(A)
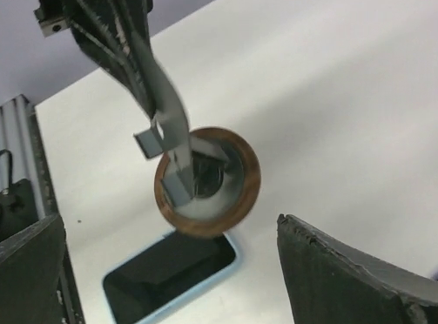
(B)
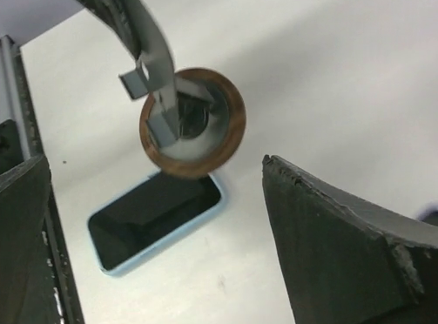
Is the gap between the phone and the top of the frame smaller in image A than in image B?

No

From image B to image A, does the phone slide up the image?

No

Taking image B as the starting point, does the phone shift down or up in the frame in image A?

Down

